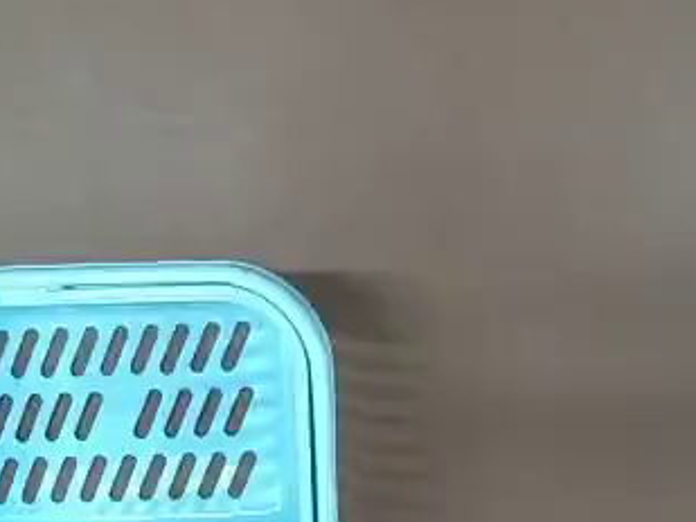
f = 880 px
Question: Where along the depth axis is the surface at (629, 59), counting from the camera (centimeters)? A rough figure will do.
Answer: 61 centimeters

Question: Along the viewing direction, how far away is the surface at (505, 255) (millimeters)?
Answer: 619 millimeters

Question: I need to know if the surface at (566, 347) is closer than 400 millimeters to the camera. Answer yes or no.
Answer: no

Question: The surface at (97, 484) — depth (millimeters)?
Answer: 631 millimeters

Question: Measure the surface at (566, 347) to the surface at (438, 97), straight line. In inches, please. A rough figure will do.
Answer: 8 inches

